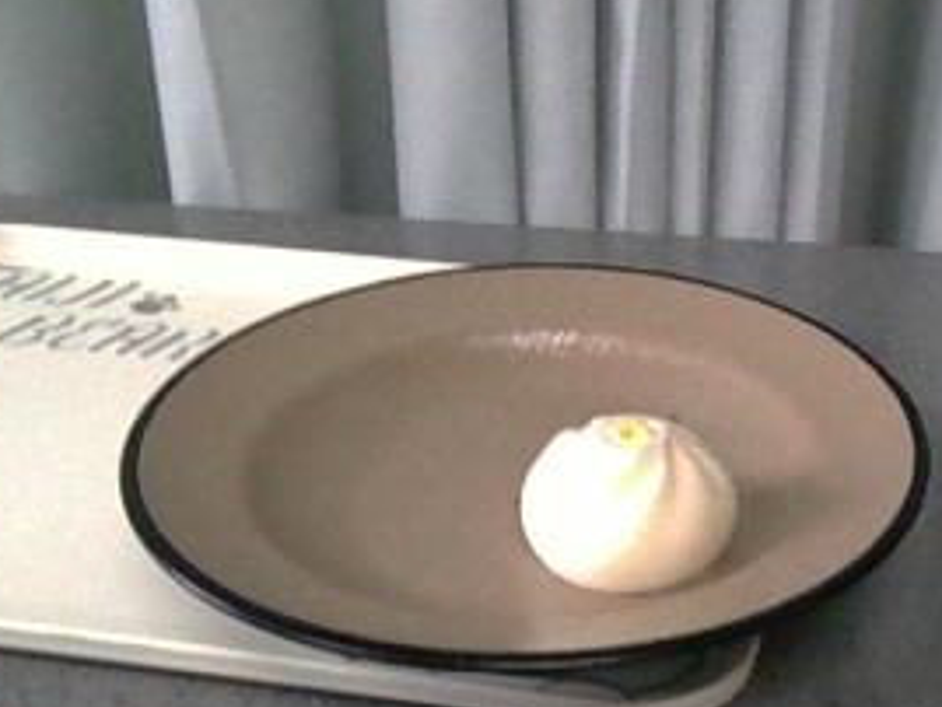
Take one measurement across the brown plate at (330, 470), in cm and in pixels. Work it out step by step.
Real size ≈ 21.8 cm
Edge pixels: (124, 467), (926, 467)
Apparent size = 926 − 124 = 802 px
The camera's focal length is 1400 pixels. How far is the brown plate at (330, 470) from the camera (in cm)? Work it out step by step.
Depth = focal length × real size ÷ apparent size = 1400 × 21.8 ÷ 802 = 38.1 cm
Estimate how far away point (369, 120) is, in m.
0.677
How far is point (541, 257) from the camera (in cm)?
64.9
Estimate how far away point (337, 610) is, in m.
0.333
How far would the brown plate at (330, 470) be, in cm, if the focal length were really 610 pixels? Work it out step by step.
Depth = focal length × real size ÷ apparent size = 610 × 21.8 ÷ 802 = 16.6 cm
